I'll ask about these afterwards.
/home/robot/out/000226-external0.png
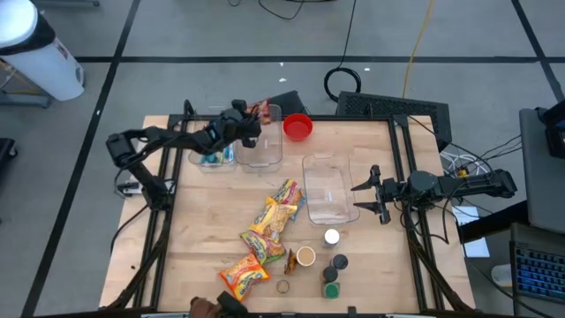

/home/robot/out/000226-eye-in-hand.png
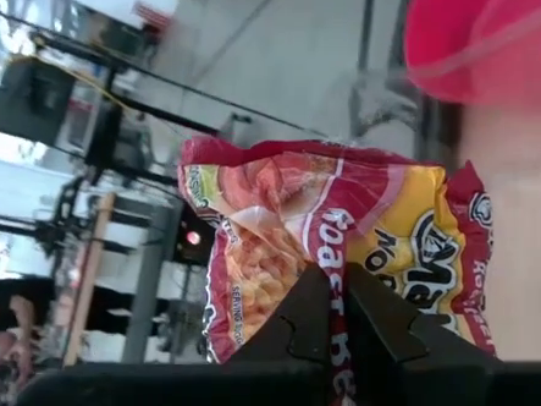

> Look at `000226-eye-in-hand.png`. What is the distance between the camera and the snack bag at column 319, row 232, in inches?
3.8 in
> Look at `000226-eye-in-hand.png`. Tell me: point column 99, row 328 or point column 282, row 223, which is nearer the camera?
point column 282, row 223
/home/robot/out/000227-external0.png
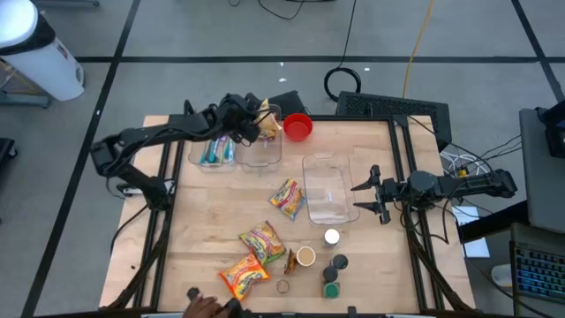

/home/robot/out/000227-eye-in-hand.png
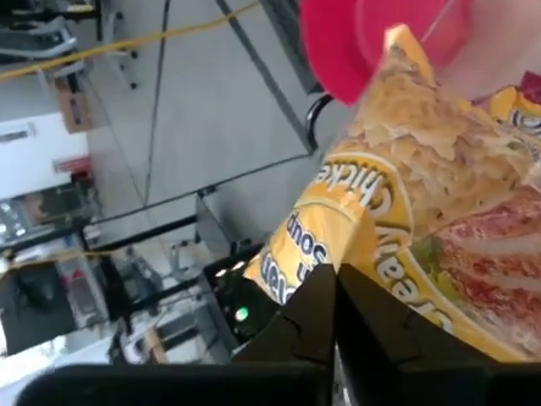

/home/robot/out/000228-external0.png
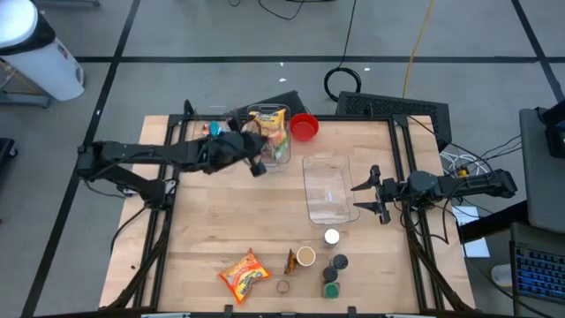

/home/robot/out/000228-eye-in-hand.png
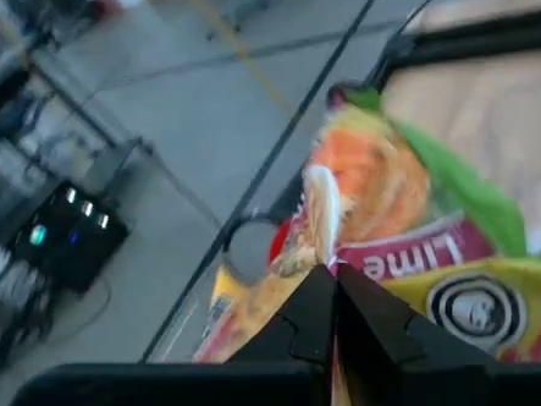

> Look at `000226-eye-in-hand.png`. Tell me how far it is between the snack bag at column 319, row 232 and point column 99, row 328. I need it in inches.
96.4 in
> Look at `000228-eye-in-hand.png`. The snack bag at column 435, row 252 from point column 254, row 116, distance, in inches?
94.6 in
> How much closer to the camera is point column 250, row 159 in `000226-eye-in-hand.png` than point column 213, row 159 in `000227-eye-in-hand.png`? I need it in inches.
100.8 in
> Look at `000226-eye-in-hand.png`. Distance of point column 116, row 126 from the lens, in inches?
98.0 in
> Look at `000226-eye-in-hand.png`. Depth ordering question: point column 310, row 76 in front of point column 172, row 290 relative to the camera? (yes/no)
yes
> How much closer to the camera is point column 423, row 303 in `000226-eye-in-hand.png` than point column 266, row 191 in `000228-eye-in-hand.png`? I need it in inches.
73.9 in
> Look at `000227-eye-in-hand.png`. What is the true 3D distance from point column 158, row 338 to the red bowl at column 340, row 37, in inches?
86.6 in
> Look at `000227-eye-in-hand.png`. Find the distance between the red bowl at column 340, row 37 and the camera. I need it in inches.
11.3 in
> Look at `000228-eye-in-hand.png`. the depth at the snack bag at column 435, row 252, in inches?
4.8 in
